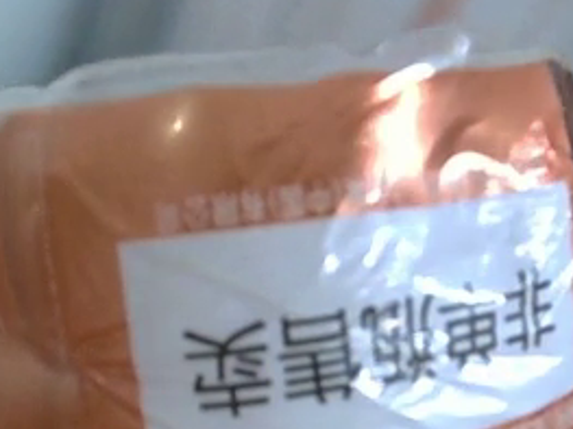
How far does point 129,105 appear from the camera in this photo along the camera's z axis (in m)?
0.06

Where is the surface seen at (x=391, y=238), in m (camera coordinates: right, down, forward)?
(0.007, 0.002, 0.060)

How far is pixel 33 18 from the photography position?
817mm

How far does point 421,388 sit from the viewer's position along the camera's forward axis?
2.37 inches

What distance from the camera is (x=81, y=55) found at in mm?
869

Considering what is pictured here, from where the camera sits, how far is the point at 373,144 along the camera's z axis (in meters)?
0.06

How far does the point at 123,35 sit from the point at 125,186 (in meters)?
0.80

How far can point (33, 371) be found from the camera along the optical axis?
0.204 ft

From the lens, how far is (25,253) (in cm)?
6.2

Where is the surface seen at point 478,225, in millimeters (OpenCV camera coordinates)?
(14, 1, 63)

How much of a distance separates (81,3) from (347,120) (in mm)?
832

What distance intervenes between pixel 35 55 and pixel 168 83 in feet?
2.73

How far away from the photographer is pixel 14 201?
0.06 m

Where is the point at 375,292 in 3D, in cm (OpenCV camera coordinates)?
(0.6, 0.6, 6.0)

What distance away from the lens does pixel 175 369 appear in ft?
0.19

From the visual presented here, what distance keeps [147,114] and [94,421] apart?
2.2cm
